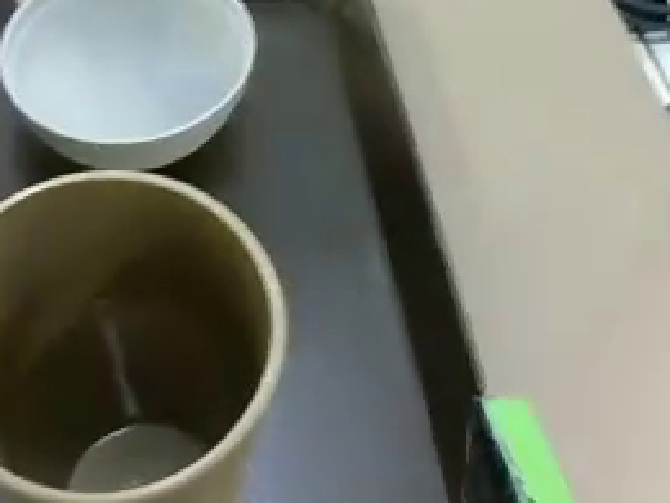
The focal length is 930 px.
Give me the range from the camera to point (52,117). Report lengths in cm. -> 40.5 cm
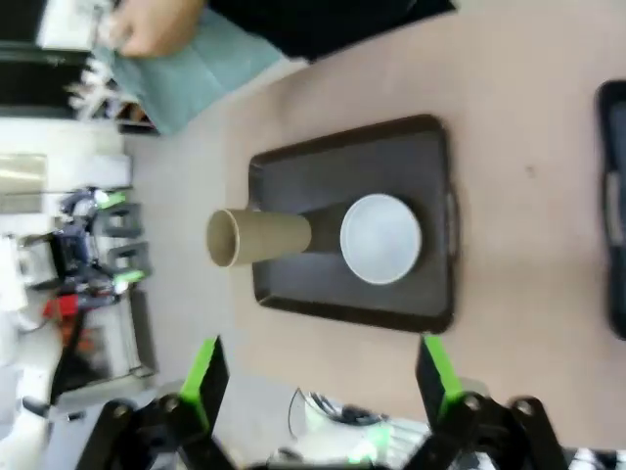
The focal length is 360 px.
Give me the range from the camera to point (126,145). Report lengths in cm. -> 359.4 cm
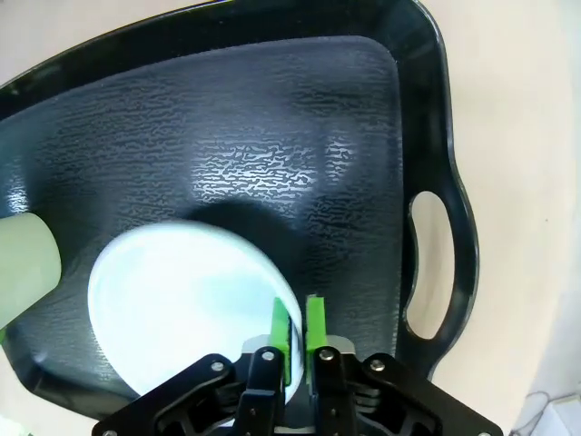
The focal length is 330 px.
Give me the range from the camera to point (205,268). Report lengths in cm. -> 15.1 cm
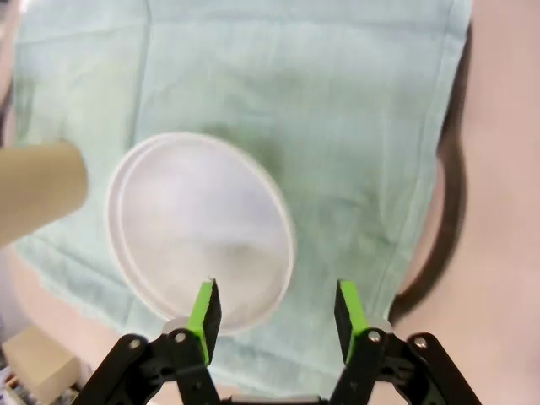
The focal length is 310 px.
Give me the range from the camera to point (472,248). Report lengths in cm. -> 16.7 cm
